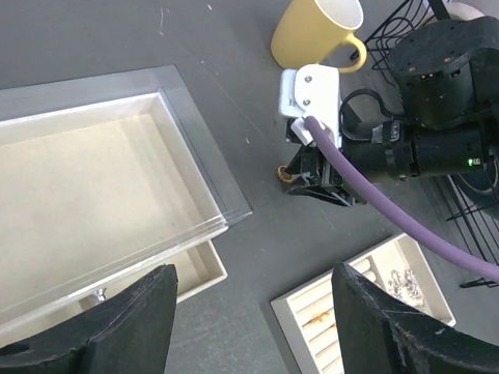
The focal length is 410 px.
- fingertip distance (the yellow mug near (320, 20)): 40.4 cm.
